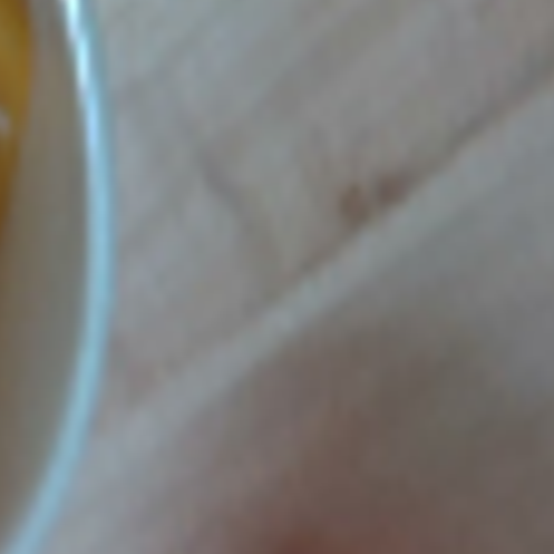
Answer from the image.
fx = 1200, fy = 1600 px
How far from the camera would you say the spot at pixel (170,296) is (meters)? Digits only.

0.174

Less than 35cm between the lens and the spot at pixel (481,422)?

yes

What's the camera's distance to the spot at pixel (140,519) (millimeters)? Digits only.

192

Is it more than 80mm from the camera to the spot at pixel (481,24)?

yes

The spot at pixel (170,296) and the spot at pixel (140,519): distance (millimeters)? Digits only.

33

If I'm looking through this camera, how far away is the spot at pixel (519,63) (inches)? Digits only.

6.4

